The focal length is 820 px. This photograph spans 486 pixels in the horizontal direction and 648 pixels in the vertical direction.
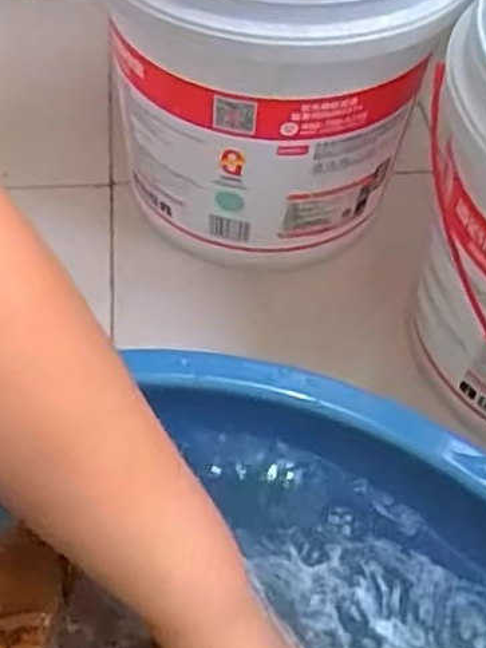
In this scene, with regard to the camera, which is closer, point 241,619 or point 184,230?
point 241,619

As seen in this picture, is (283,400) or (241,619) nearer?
(241,619)

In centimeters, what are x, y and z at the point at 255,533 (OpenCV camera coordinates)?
(0.5, 9.9, 40.2)

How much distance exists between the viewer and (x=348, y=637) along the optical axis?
0.384 metres

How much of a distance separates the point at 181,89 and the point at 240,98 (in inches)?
1.73

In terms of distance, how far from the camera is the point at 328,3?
0.454 metres

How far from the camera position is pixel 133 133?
0.629m

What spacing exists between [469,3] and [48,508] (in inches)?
14.66

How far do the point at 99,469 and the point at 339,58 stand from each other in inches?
11.25

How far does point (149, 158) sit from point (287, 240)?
0.404ft

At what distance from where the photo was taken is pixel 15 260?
11.29 inches

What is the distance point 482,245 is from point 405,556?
0.592 ft

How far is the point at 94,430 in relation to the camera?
0.311 m

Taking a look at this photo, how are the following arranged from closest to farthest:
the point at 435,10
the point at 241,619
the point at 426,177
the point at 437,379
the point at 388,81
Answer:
the point at 241,619 → the point at 435,10 → the point at 388,81 → the point at 437,379 → the point at 426,177

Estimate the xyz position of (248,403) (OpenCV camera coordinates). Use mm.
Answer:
(2, 40, 428)

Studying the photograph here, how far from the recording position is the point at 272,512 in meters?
0.411

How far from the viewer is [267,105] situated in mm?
518

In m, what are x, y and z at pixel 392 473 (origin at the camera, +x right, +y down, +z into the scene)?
(0.076, 0.075, 0.434)

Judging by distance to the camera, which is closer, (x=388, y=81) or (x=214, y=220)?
(x=388, y=81)

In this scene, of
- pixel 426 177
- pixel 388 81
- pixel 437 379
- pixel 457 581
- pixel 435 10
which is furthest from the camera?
pixel 426 177

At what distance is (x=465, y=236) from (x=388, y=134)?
119 mm

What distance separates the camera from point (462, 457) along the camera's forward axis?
40.5cm

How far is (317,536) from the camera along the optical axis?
406 mm
